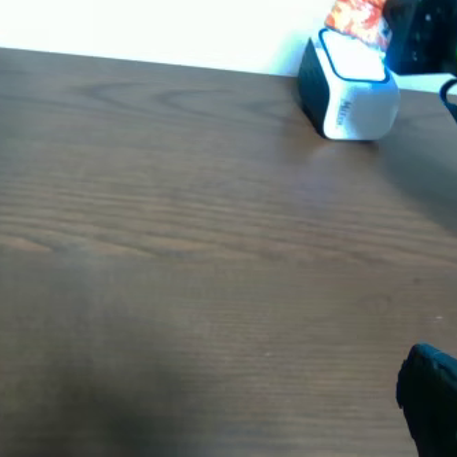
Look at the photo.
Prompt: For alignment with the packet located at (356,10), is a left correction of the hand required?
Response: no

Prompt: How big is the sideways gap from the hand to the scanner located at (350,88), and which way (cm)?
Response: right: 17.3 centimeters

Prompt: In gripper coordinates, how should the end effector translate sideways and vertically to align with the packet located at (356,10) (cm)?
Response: right: 16.8 centimeters, then up: 5.8 centimeters

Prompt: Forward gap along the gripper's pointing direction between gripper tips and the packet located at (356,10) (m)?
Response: roughly 0.404 meters

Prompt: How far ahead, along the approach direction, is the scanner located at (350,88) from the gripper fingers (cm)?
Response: roughly 40.1 centimeters

